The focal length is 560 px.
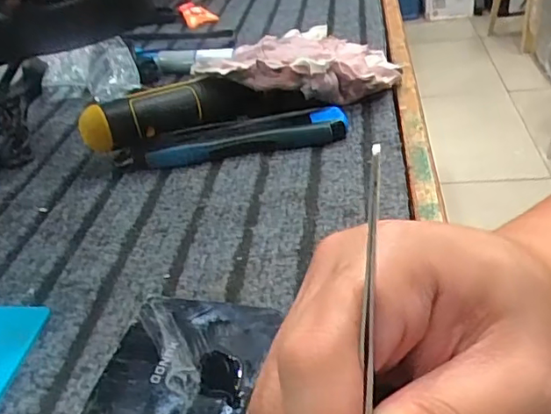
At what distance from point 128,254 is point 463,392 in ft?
0.721

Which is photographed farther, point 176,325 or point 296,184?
point 296,184

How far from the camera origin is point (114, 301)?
0.293m

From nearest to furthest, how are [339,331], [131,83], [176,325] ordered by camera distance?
[339,331], [176,325], [131,83]

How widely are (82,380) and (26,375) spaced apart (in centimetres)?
2.8

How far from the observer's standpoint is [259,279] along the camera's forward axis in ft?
0.960

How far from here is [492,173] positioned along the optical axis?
1754 mm

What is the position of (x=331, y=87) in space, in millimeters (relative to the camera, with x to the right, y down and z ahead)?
(41, -88, 412)

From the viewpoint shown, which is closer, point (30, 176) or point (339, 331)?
point (339, 331)

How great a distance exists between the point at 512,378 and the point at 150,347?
0.537 feet

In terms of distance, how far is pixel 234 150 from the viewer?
398 millimetres

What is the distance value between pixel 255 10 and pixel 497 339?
623 millimetres

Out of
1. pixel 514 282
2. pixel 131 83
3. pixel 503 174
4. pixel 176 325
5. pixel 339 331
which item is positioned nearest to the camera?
pixel 339 331

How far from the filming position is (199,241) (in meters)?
0.326

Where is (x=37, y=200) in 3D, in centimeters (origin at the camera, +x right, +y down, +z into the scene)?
(-16.4, -0.5, 38.5)

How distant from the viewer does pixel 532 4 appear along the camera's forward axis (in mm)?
2369

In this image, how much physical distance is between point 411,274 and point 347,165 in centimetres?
22.4

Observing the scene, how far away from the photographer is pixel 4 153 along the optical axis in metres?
0.438

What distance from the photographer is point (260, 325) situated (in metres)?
0.264

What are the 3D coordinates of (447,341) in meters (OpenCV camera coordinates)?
(0.050, 0.039, 0.163)

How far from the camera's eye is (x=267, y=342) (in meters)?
0.255

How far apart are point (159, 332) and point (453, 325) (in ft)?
0.502
